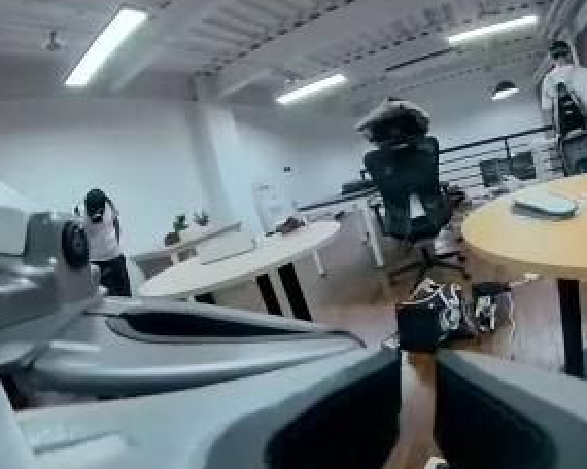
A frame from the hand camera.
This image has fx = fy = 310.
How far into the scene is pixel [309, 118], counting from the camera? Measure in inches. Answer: 231.7 in, roughly.
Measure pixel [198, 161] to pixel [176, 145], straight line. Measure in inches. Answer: Roughly 16.8 in in a straight line.
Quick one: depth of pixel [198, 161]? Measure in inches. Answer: Depth: 188.4 in.
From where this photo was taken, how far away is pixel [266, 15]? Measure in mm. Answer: Its depth is about 3271 mm.
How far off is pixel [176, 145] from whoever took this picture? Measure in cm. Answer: Around 448.6 cm.
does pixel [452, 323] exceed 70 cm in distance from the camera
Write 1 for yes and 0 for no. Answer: 1
